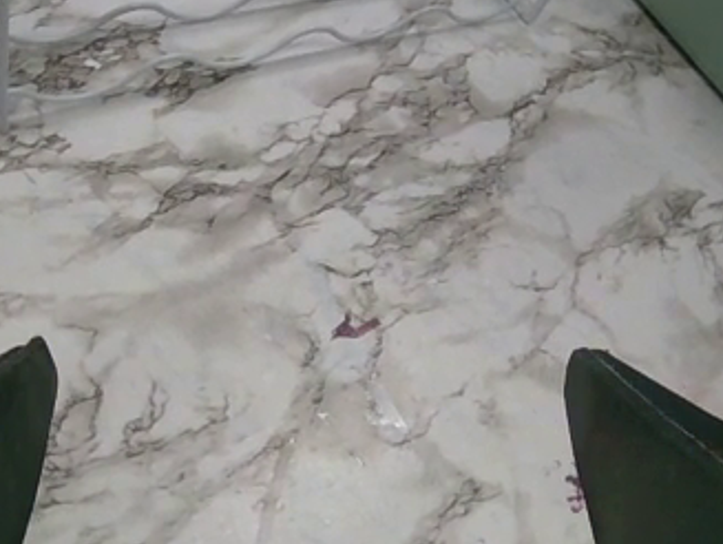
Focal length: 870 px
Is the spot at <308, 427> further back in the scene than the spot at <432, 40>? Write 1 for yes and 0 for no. 0
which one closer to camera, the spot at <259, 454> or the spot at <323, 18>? That would be the spot at <259, 454>.
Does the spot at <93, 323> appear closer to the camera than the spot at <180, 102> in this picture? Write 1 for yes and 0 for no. 1
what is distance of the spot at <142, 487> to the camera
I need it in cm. It's 35.7 cm away.
